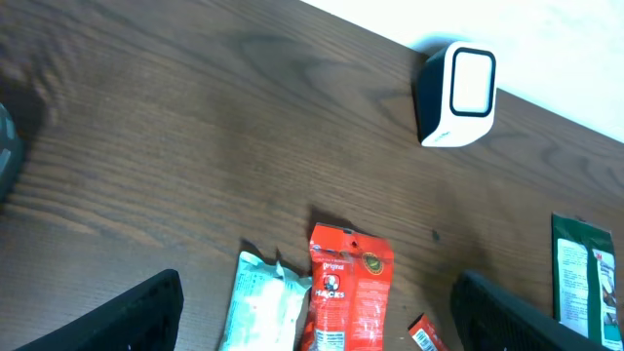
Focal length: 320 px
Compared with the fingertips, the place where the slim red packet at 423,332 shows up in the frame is lower.
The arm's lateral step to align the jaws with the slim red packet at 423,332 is 14 cm right.
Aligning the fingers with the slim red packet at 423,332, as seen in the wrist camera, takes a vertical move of 28 cm down.
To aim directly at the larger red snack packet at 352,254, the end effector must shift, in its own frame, down.
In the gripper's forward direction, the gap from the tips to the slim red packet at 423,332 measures 20 cm.
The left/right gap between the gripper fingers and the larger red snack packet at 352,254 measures 4 cm right.
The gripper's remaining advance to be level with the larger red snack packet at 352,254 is 21 cm.
